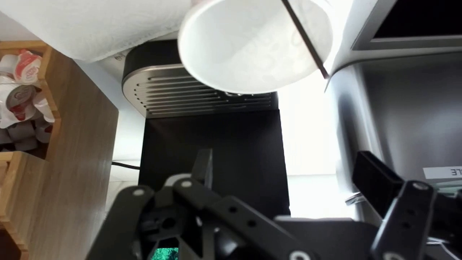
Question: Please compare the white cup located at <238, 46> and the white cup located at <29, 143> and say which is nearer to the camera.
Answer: white cup located at <238, 46>

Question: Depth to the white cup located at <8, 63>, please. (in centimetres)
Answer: 29.6

